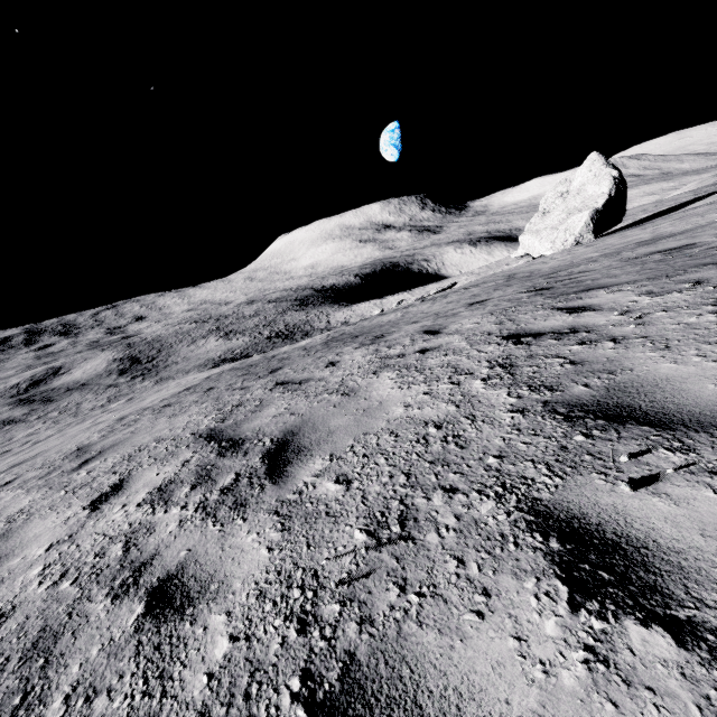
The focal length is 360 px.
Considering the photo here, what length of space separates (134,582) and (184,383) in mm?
16568

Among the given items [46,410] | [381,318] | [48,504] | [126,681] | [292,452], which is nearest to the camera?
[126,681]

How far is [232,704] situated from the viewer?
1.23 meters

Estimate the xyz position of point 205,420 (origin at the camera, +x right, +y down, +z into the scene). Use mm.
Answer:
(-2326, 946, 5453)

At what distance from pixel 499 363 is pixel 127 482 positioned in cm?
407

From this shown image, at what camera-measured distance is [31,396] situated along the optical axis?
60656mm

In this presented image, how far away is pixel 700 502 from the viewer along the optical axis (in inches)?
57.2

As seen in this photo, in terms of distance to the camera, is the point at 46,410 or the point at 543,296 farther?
the point at 46,410

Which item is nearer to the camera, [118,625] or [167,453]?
[118,625]

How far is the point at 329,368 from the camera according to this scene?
6.69 meters

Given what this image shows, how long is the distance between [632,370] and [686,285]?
2291 mm

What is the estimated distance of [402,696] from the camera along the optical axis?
1109 mm

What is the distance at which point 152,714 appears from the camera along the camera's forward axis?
1281mm

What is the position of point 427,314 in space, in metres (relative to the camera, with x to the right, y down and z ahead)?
(2.48, -1.60, 12.93)

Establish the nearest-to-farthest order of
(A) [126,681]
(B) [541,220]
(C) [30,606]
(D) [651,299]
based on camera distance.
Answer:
(A) [126,681] → (C) [30,606] → (D) [651,299] → (B) [541,220]

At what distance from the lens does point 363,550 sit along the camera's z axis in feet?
5.47

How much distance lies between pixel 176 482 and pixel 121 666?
6.37 ft

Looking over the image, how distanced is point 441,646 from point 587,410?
5.81 feet

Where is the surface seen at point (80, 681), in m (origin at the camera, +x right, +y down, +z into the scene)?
(-1.18, 1.37, 1.52)

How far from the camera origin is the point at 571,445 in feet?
6.71

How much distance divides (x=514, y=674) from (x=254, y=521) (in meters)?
1.64

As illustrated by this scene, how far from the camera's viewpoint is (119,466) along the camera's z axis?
14.6 ft
